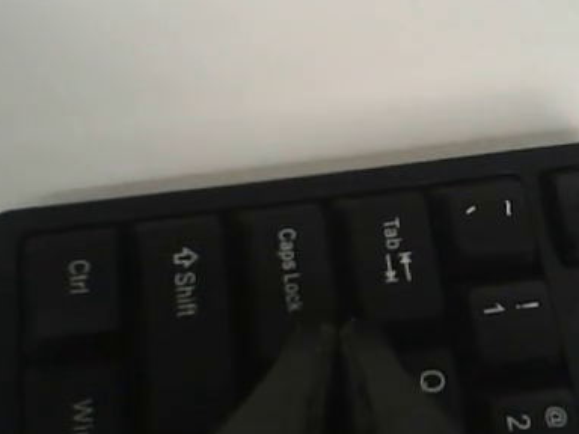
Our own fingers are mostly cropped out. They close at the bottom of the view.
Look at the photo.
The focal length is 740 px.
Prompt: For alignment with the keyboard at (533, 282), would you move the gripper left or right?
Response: Right

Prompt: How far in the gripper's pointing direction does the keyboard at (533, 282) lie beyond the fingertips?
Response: 0.019 meters

